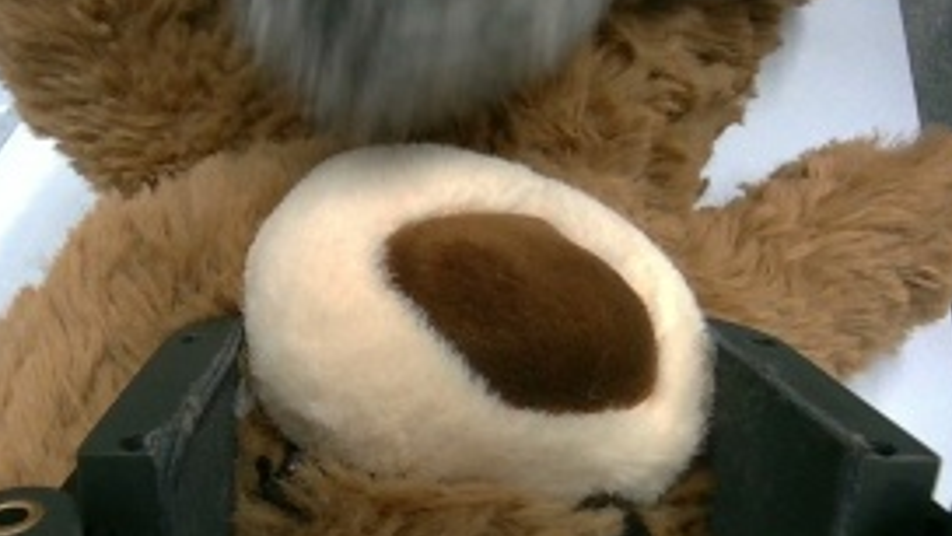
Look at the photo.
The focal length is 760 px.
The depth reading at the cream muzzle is 3.5 inches.
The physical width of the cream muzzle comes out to 2.3 inches.
